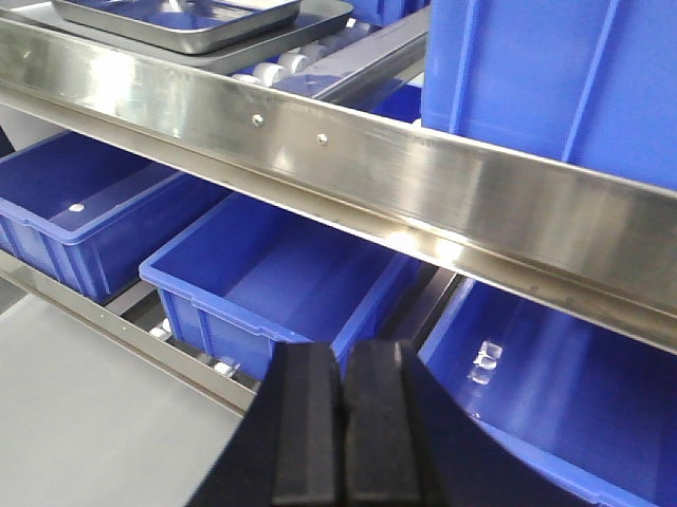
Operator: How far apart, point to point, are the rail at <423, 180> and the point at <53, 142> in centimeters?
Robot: 103.2 centimeters
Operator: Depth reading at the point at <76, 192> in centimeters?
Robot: 108.4 centimeters
